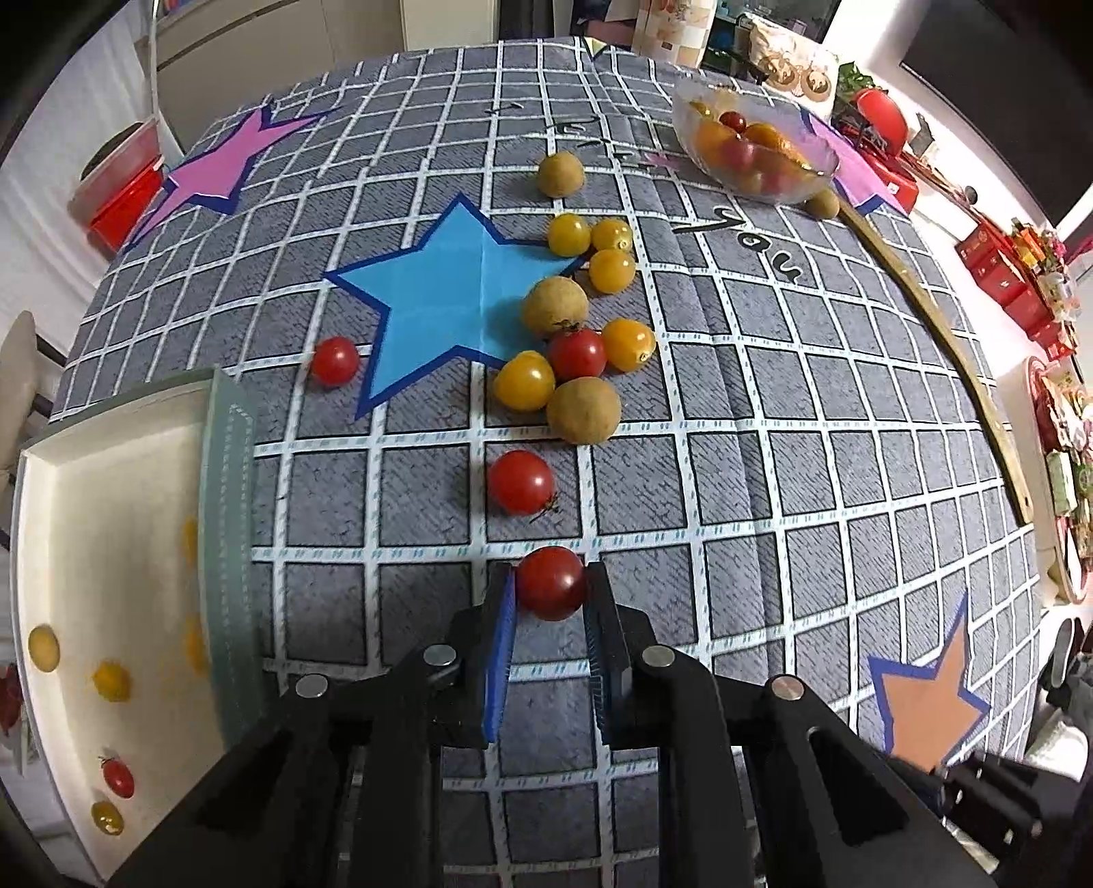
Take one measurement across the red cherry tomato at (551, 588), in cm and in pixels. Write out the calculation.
Physical size ≈ 2.2 cm
Edges: (547, 546), (554, 621)
Size in the image = √((554 − 547)² + (621 − 546)²) = 75 px
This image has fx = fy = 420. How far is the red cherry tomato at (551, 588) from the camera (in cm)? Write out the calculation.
Depth = focal length × physical size / size in the image = 420 × 2.2 / 75 = 12.3 cm
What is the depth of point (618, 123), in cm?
23.5
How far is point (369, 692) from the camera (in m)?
0.07
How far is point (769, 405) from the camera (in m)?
0.17
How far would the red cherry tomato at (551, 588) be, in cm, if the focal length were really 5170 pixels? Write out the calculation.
Depth = focal length × physical size / size in the image = 5170 × 2.2 / 75 = 151.7 cm
